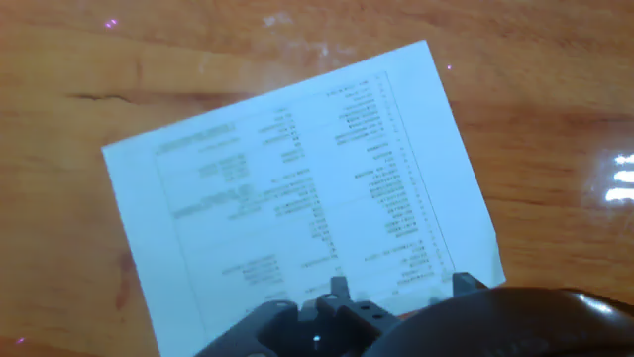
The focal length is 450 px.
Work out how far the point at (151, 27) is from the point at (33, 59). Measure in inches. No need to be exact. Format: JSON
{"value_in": 3}
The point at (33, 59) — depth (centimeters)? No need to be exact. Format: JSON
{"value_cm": 25}
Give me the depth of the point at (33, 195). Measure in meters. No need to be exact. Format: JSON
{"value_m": 0.24}
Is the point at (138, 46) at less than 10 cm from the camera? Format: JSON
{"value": false}
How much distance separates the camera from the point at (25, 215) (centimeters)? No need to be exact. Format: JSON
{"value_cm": 24}
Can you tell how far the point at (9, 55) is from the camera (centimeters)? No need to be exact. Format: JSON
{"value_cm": 25}
